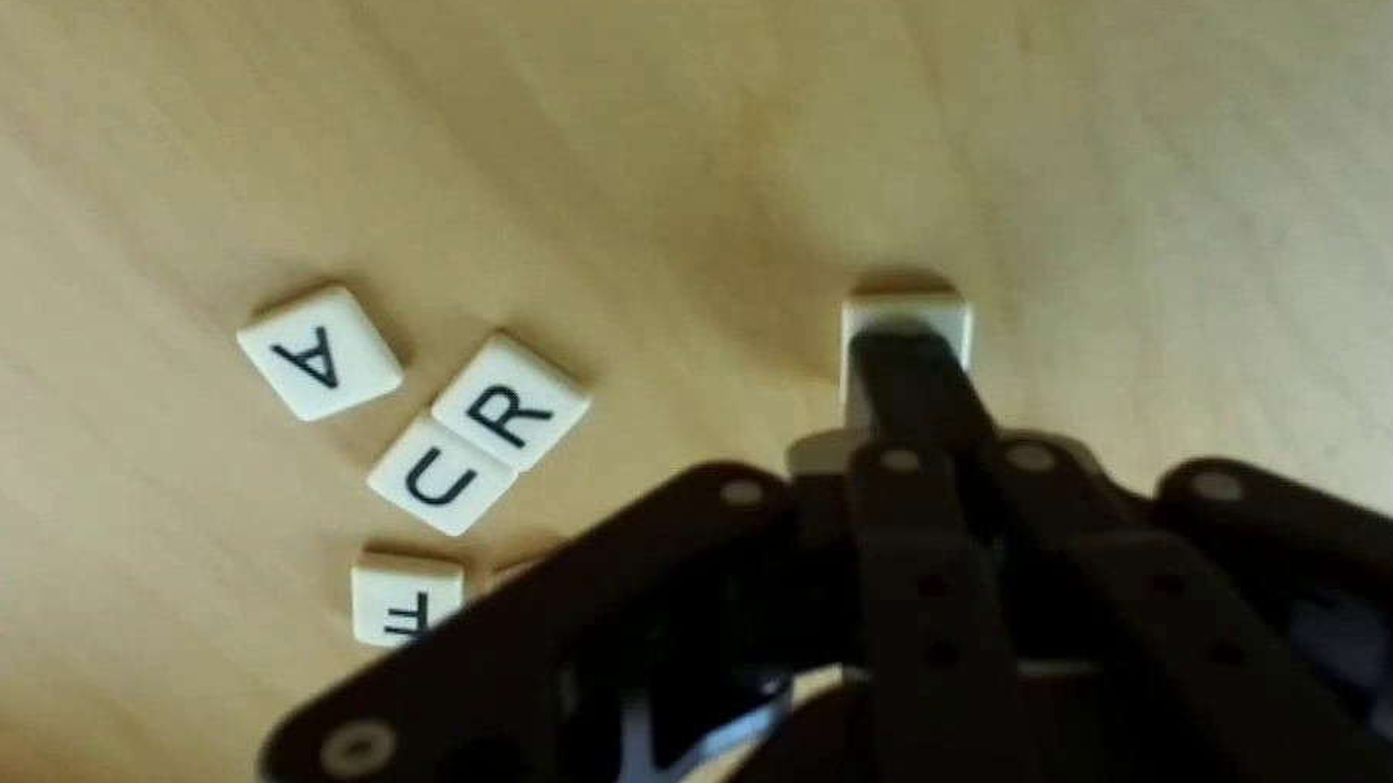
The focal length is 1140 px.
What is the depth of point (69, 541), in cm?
20.0
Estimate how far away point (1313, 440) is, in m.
0.18
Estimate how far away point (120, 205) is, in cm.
16.6
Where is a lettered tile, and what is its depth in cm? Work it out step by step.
Location: (317, 351)
Opposite edges: (286, 305), (355, 405)
Span in pixels = sqrt((355 - 286)**2 + (405 - 305)**2) = 121 px
True span ~ 1.9 cm
Distance = focal length * true span / span in pixels = 1140 * 1.9 / 121 = 17.9 cm
